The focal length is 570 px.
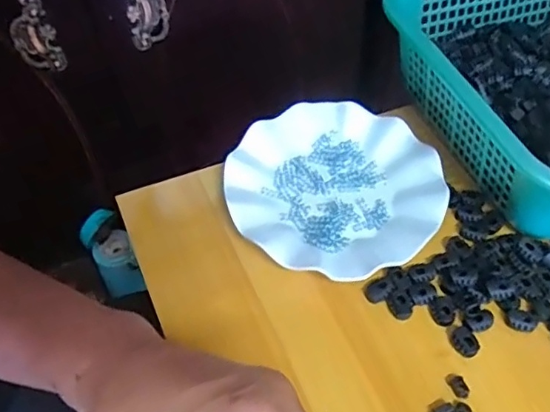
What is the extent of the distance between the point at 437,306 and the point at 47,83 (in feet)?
1.534

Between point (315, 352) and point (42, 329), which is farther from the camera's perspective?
point (315, 352)

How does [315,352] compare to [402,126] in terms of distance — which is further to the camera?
[402,126]

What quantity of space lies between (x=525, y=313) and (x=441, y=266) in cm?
7.0

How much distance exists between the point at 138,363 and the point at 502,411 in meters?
0.255

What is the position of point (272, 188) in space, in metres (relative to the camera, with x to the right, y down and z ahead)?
(-0.002, -0.015, 0.500)

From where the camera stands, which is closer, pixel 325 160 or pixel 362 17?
pixel 325 160

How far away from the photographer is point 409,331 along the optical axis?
423 mm

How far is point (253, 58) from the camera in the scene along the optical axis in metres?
0.716

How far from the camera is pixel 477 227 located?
475mm

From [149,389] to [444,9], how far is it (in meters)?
0.483

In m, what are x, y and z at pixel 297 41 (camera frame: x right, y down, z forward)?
(0.029, -0.206, 0.722)

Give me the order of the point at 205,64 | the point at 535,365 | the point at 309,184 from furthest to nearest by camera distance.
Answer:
the point at 205,64, the point at 309,184, the point at 535,365

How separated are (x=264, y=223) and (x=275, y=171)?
6.2 cm

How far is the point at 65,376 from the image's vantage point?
0.887 feet

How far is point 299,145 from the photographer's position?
528 mm

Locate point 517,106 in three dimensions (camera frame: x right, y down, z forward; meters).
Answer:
(0.215, -0.088, 0.504)

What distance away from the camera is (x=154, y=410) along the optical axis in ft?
0.792

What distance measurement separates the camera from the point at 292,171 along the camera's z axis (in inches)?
20.21

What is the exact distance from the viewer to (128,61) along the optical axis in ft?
2.150

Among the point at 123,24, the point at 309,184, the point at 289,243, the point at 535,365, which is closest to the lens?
the point at 535,365

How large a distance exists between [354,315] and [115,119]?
0.409 metres

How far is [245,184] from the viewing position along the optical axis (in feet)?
1.618
